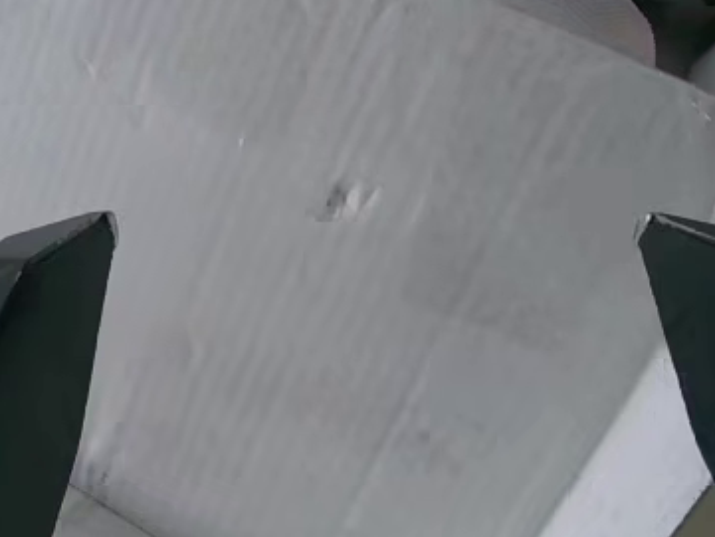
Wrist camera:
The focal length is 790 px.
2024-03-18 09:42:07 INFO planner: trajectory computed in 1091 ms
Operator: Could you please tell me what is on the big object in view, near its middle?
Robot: A small torn dent
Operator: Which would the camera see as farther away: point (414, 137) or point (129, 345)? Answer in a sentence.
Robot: Point (129, 345) is more distant.
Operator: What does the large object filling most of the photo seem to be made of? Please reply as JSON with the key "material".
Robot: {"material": "cardboard"}
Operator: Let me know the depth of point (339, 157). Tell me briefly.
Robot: Estimated at 15.3 cm.
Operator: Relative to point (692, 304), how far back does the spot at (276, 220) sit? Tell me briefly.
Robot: Approximately 6.5 cm.
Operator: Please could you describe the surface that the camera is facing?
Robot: A flat, grey, faintly ridged surface
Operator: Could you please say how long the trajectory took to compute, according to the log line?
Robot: 1091 ms
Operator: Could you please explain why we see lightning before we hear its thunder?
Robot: Light travels through air much faster than sound does.
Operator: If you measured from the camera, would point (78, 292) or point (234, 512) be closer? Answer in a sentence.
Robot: That would be point (78, 292).
